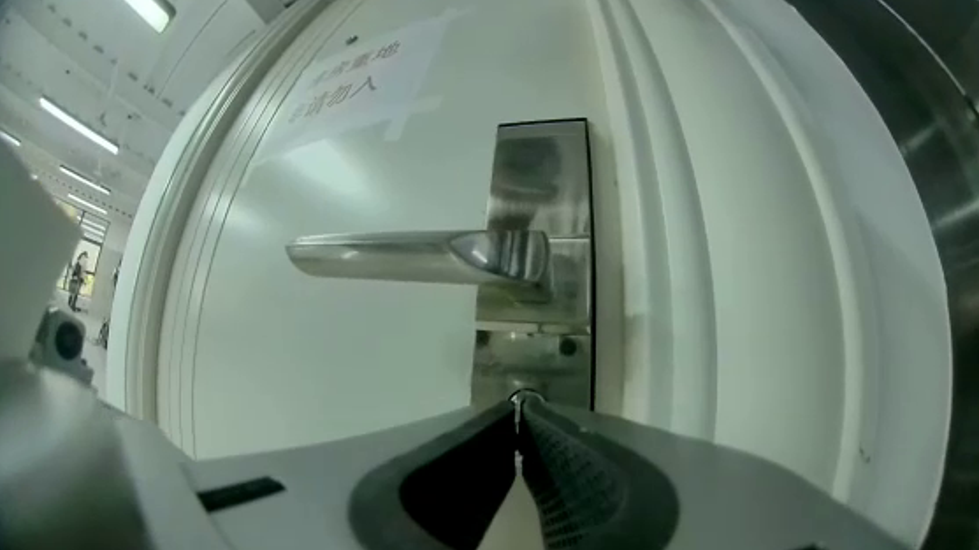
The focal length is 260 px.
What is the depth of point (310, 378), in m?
0.171
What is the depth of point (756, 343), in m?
0.087
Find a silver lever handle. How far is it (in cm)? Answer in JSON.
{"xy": [514, 259], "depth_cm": 9.7}
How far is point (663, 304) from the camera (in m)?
0.110
